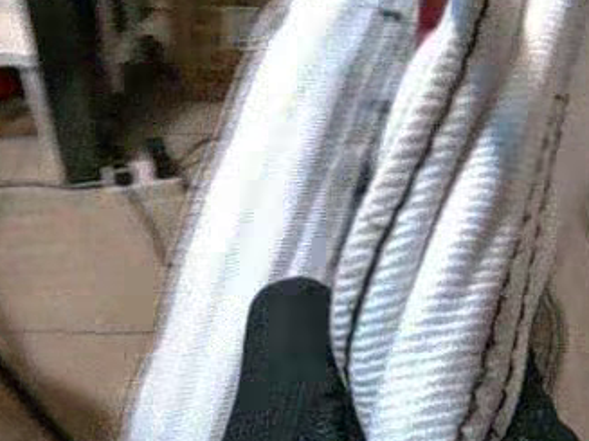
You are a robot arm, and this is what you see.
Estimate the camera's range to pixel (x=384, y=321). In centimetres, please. 6.7 centimetres
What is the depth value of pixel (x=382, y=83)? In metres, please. 0.109 metres
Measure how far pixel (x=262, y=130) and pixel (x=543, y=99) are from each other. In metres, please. 0.049 metres
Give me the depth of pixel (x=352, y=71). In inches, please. 4.4 inches
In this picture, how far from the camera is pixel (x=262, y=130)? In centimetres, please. 11.4 centimetres
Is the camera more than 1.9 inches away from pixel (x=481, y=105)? yes
